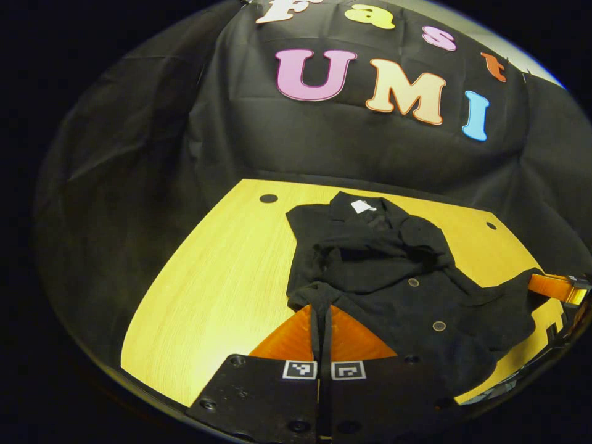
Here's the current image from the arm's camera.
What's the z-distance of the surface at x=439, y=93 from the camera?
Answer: about 45.3 cm
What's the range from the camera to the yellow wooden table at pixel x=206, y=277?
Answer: about 30.2 cm
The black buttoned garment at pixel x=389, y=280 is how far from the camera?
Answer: about 27.7 cm
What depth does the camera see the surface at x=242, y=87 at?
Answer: about 62.3 cm
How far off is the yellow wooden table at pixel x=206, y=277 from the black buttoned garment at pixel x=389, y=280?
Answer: about 30.7 cm
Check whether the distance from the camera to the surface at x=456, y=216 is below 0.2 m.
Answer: no
